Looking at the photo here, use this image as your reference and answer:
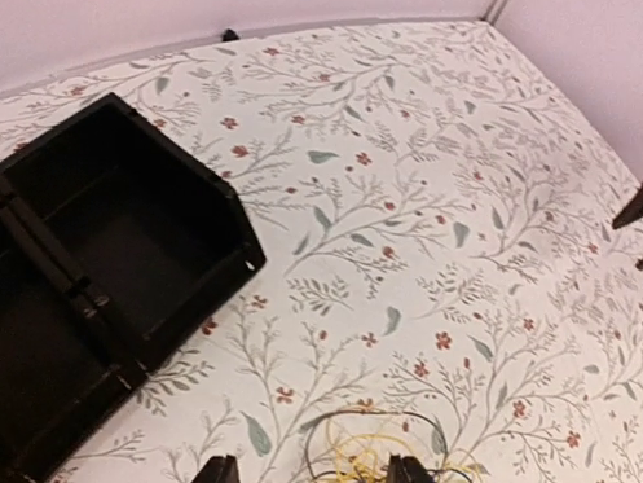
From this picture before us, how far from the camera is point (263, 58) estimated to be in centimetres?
50.0

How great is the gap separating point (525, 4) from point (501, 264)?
0.614 meters

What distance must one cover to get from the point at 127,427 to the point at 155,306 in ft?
0.306

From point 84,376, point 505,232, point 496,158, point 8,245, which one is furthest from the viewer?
point 496,158

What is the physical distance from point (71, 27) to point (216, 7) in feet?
0.599

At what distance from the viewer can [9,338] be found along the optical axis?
266mm

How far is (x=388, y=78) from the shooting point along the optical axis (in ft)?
1.786

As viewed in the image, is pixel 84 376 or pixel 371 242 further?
pixel 371 242

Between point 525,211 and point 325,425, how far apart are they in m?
0.342

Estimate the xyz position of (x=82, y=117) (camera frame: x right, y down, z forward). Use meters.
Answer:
(-0.180, -0.095, 0.291)

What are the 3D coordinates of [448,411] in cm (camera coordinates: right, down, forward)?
(10.4, 13.7, 33.1)

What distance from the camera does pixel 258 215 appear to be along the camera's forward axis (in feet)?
1.251

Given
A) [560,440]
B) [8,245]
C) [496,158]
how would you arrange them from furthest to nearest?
[496,158] > [560,440] > [8,245]

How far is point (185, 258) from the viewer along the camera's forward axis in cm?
33.9

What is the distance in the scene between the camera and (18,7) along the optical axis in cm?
33.7

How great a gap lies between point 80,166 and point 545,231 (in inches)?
19.19

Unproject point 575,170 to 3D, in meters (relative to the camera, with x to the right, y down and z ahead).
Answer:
(0.367, -0.104, 0.563)

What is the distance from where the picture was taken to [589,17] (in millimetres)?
628

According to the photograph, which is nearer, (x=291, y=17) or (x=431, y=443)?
(x=431, y=443)

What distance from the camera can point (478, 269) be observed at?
415mm

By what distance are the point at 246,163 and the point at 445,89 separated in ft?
1.045

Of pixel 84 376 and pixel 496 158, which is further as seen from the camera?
pixel 496 158

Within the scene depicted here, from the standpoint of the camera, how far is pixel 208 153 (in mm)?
404
